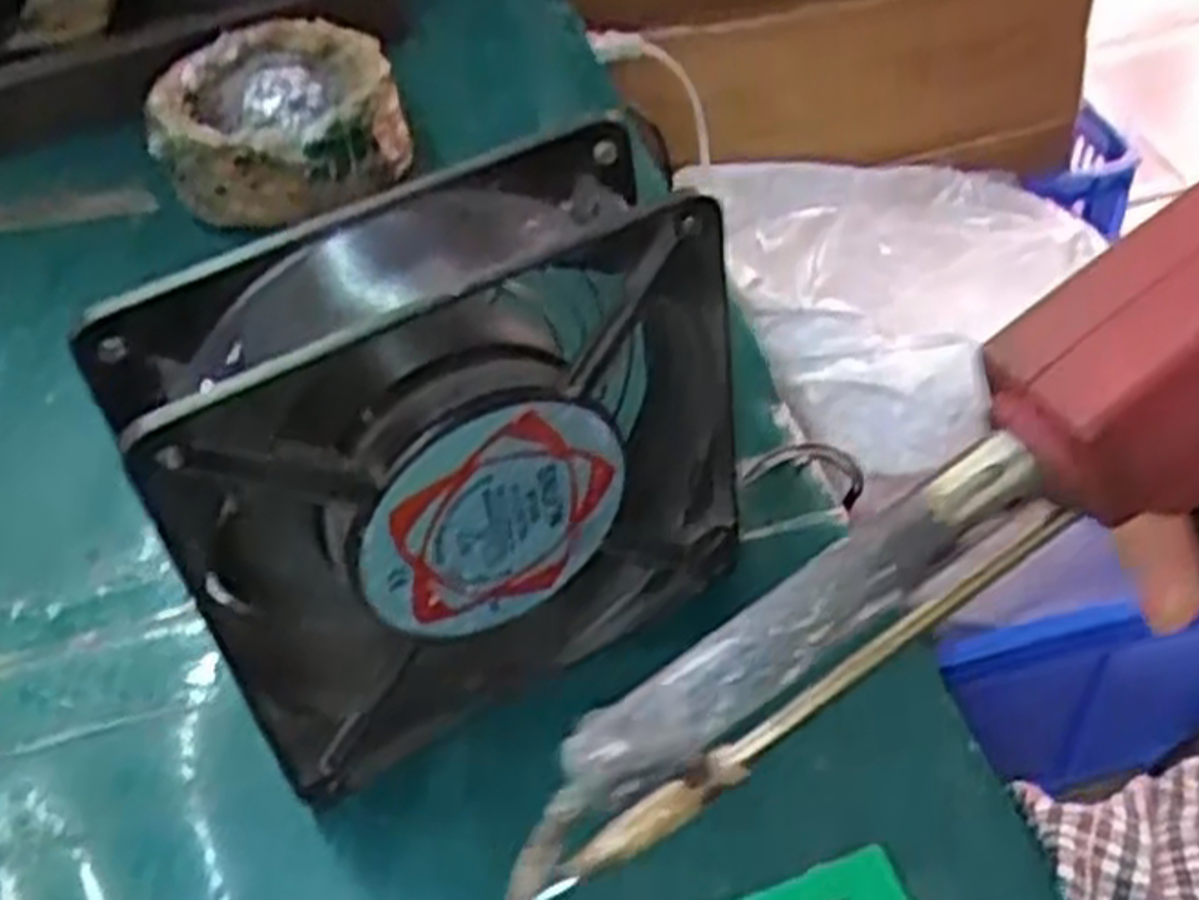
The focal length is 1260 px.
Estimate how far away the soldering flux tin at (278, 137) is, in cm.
45.7
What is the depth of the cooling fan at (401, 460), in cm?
27.5
